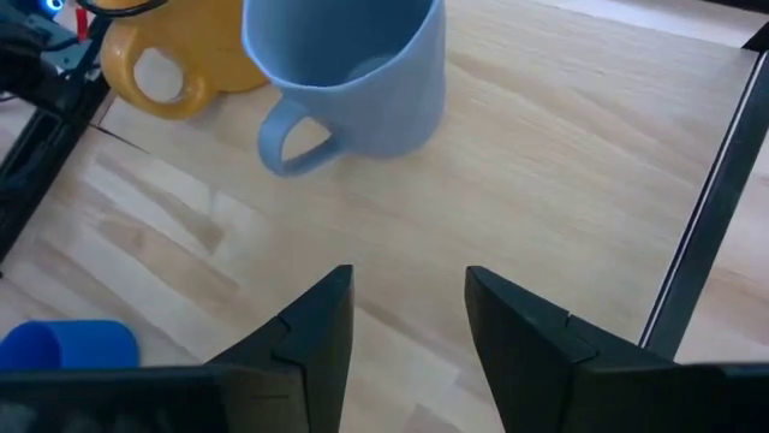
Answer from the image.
1. In the approach direction, what's the distance between the fingertips and the grey-blue mug seen at (349,53)?
Approximately 141 millimetres.
2. How far laterally do the gripper fingers have to travel to be aligned with the glossy yellow mug seen at (190,29)?
122 millimetres to the left.
3. you need to point at the handle seen at (286,114) - up or down in your camera picture?
Head up to aim at the handle seen at (286,114).
4. In the robot's wrist image, does the tool tip move up or down to aim at the grey-blue mug seen at (349,53)?
I'd say up.
5. In image terms, is the grey-blue mug seen at (349,53) left of the end effector? Return a boolean.
true
6. Lateral offset direction of the handle seen at (286,114) relative to the TCP: left or right?
From what I can see, left.
